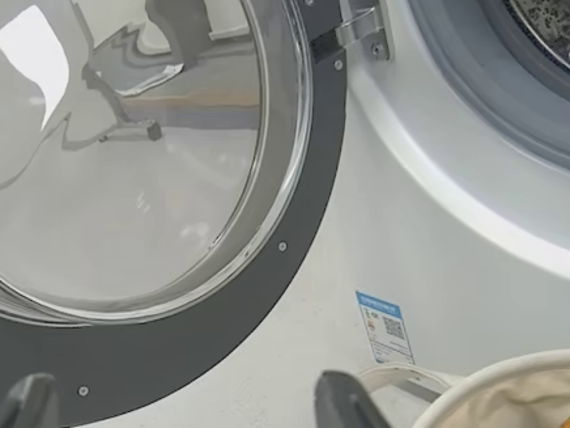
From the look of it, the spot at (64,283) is 436 millimetres from the camera.
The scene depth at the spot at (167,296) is 449 millimetres.
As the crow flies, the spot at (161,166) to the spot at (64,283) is 109 millimetres.
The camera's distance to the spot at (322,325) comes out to 1000 millimetres.
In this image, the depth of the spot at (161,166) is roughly 466 millimetres.
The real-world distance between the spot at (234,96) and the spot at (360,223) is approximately 262 millimetres.
